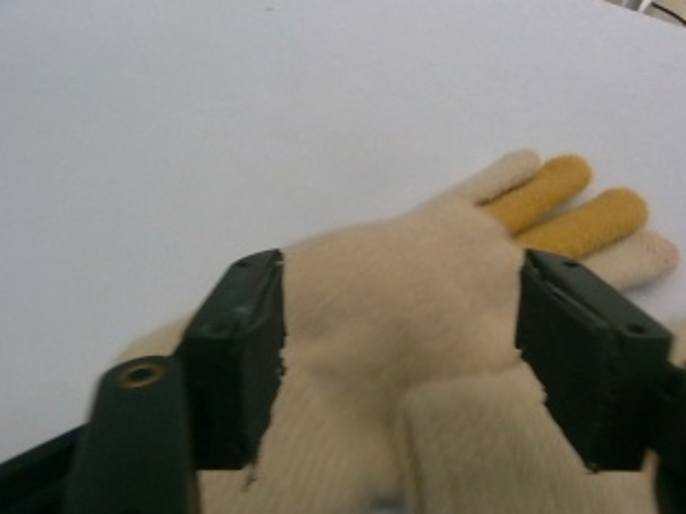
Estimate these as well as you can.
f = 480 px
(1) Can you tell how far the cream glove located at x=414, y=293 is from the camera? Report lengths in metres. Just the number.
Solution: 0.144
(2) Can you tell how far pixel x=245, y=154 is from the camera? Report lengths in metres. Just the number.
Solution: 0.217
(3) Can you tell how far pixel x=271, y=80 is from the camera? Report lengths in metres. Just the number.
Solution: 0.245
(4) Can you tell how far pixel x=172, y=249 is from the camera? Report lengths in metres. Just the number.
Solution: 0.188
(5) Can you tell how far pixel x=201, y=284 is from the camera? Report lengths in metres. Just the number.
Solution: 0.180
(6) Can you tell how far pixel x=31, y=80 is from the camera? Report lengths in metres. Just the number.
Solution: 0.243
